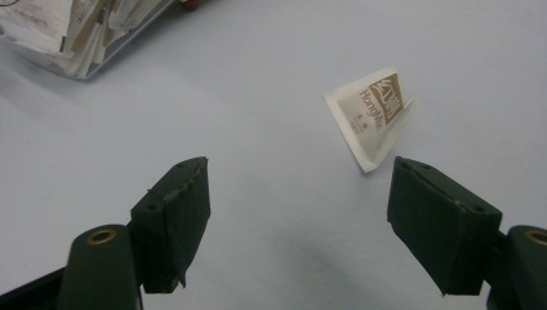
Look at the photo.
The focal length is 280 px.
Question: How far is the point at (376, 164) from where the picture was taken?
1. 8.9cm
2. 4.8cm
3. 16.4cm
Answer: 3.

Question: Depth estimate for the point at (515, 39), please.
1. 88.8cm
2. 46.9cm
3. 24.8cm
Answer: 3.

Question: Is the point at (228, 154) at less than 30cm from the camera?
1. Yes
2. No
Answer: 1.

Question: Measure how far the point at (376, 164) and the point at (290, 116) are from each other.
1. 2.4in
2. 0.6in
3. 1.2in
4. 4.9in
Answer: 1.

